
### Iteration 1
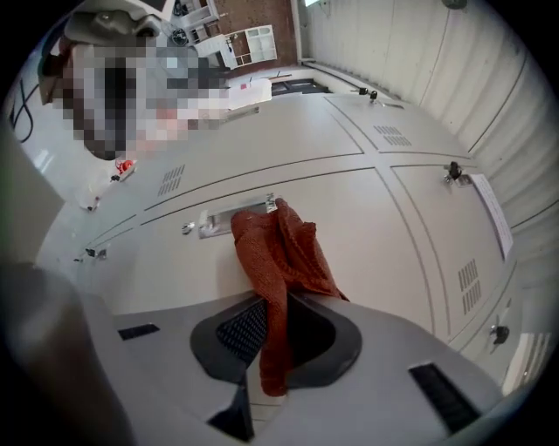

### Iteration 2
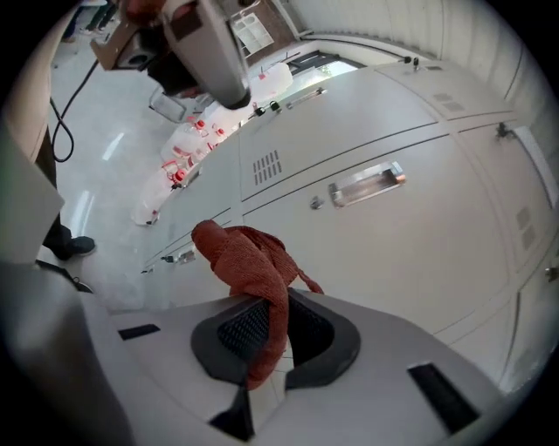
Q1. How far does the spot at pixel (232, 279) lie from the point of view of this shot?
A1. around 94 mm

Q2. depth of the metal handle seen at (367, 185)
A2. around 161 mm

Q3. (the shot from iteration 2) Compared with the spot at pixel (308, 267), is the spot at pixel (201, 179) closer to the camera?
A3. no

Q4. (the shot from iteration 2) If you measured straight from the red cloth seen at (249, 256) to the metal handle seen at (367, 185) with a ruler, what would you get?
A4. around 177 mm

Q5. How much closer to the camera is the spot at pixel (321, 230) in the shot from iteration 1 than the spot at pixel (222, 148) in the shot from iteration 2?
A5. 245 mm

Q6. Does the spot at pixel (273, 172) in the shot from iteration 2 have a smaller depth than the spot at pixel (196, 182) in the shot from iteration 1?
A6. no

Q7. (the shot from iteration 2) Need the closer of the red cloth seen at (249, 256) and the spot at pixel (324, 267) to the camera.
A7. the red cloth seen at (249, 256)

